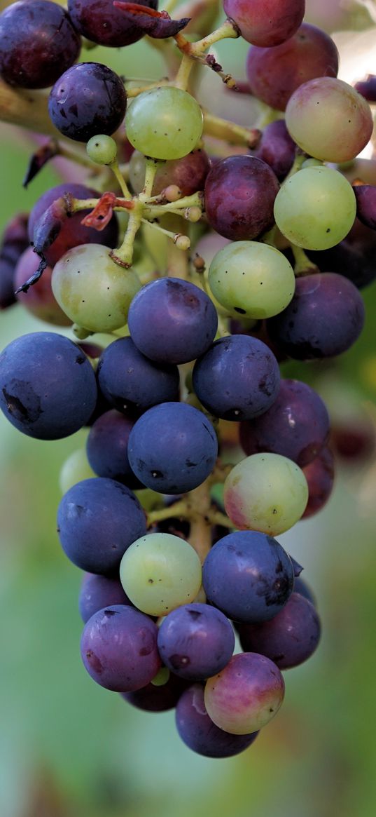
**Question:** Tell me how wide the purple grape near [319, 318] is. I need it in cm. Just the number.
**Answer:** 1.5

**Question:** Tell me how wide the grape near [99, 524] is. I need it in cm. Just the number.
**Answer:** 1.3

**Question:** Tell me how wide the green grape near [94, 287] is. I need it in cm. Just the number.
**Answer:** 1.3

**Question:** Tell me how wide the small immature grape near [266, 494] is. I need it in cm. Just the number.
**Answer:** 1.2

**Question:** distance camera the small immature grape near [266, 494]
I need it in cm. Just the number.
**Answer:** 16.6

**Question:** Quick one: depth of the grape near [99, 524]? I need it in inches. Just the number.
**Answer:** 6.4

